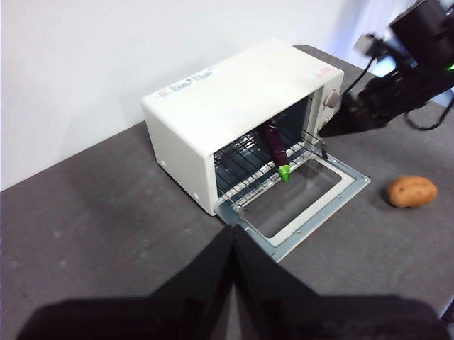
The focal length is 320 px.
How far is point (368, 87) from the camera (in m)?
0.519
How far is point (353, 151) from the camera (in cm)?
78.9
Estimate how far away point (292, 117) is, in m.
0.730
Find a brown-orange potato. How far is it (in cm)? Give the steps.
Position in the image: (411, 192)
Edges: (411, 176), (411, 207)
Apparent size = 207 - 176 = 31 px
Physical size ≈ 6.3 cm
Distance = focal length · physical size / apparent size = 320 · 6.3 / 31 = 65.0 cm
